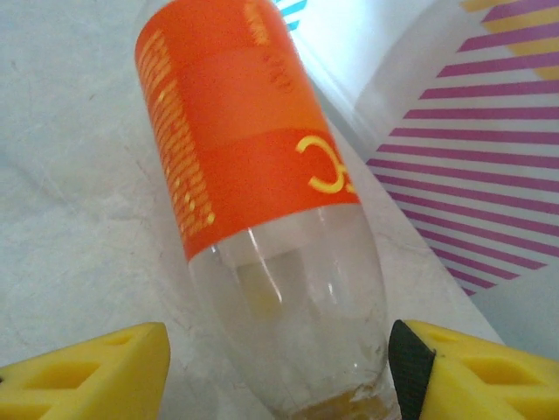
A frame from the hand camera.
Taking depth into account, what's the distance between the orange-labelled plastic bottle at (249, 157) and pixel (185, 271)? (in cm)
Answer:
6.0 cm
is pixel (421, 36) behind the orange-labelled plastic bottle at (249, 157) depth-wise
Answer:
Yep
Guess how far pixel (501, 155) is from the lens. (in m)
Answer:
0.136 m
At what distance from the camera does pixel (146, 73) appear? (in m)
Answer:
0.109 m
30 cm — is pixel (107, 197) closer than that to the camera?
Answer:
Yep
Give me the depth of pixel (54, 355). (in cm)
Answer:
7.1 cm
